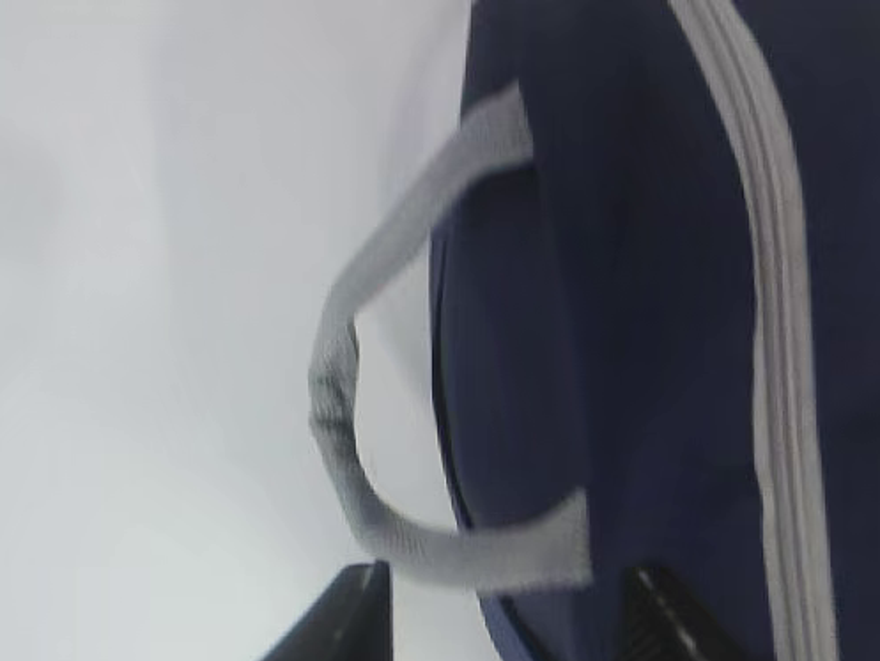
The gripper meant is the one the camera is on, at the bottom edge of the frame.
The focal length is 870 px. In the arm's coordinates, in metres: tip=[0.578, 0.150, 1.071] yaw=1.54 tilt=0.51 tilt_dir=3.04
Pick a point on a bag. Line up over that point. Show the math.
Bag: pixel (735, 358)
Where the gripper would land: (473, 560)
Offset right in the image ~ 0.050 m
Offset up in the image ~ 0.053 m
Image right, in the arm's axes = (cos(yaw), sin(yaw)) = (cos(1.54), sin(1.54)) = (0.031, 1.000)
Image up, in the arm's axes = (-sin(yaw), cos(yaw)) = (-1.000, 0.031)
Move = offset right * image right + offset up * image up = 0.050 * (0.031, 1.000) + 0.053 * (-1.000, 0.031) = (-0.051, 0.052) m
Target = tip + move = (0.578, 0.150) + (-0.051, 0.052) = (0.527, 0.202) m
Distance to move = sqrt((-0.051)**2 + 0.052**2) = 0.073 m
Lined up already (within 0.02 m)? 0.073 >= 0.02, so no
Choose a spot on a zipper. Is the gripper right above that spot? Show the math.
Zipper: pixel (728, 54)
Where the gripper would land: (473, 560)
Offset right in the image ~ 0.047 m
Offset up in the image ~ 0.116 m
Image right, in the arm's axes = (cos(yaw), sin(yaw)) = (cos(1.54), sin(1.54)) = (0.031, 1.000)
Image up, in the arm's axes = (-sin(yaw), cos(yaw)) = (-1.000, 0.031)
Move = offset right * image right + offset up * image up = 0.047 * (0.031, 1.000) + 0.116 * (-1.000, 0.031) = (-0.115, 0.051) m
Target = tip + move = (0.578, 0.150) + (-0.115, 0.051) = (0.463, 0.201) m
Distance to move = sqrt((-0.115)**2 + 0.051**2) = 0.126 m
Lined up (within 0.02 m)? 0.126 >= 0.02, so no
